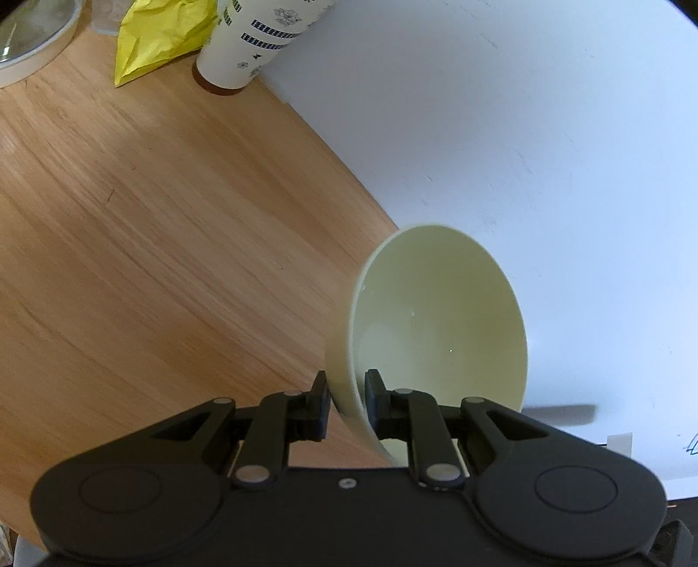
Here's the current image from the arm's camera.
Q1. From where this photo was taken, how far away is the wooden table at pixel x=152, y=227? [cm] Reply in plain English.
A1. It's 24.6 cm away.

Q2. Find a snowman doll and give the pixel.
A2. This photo doesn't show any snowman doll.

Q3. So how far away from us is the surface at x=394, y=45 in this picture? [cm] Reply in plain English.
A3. 27.7 cm or so.

